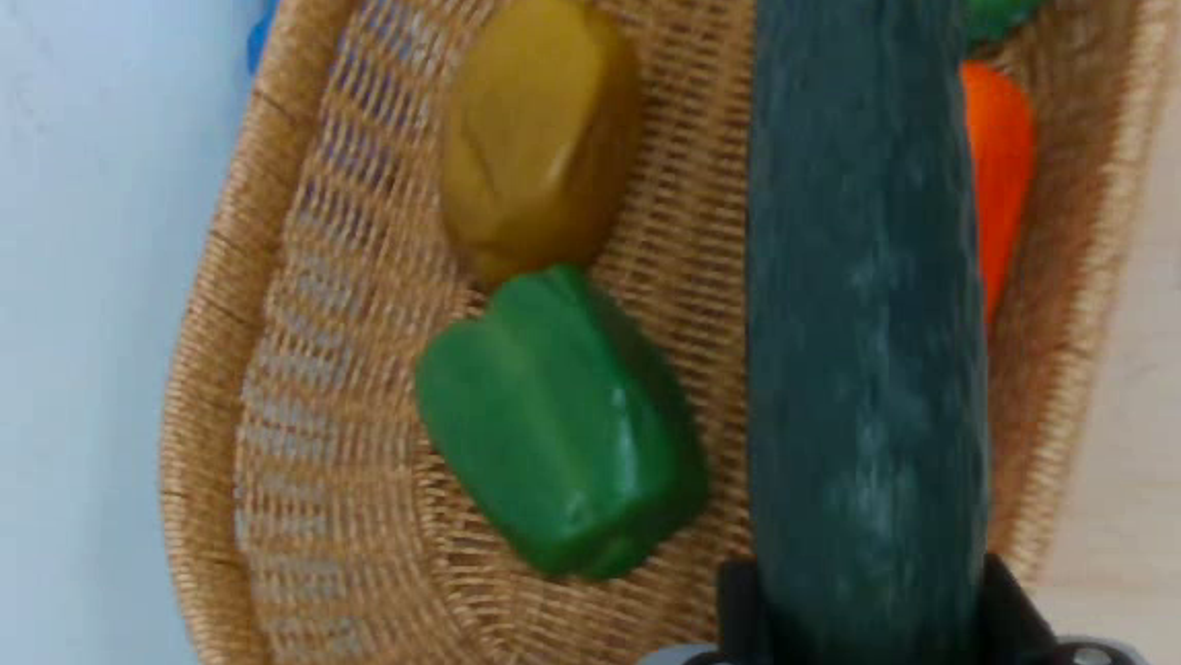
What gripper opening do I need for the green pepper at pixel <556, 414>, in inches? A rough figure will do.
3 in
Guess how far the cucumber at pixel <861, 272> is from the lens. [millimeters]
161 mm
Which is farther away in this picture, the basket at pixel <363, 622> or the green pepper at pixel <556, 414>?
the basket
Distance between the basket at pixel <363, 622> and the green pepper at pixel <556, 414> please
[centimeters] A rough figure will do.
12 cm
